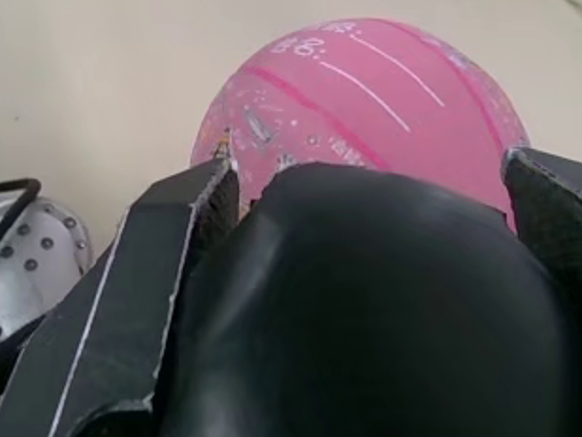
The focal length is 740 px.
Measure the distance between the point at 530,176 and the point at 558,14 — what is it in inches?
25.67

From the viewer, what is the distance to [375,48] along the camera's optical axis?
32.6cm

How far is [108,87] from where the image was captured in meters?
0.55

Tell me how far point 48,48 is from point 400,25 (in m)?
0.33

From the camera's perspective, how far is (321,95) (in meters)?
0.31

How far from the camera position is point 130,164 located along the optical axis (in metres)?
0.50

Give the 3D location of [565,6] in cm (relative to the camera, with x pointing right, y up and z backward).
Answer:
(26.4, 20.2, -67.8)

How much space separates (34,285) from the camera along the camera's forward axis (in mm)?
327

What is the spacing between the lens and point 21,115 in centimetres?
51.7

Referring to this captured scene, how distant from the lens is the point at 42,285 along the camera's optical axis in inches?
12.94

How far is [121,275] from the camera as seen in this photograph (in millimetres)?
69

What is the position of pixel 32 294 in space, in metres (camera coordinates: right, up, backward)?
(-0.112, -0.033, -0.325)

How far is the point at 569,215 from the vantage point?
0.242ft

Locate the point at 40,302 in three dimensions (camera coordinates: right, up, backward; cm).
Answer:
(-10.8, -3.6, -32.4)
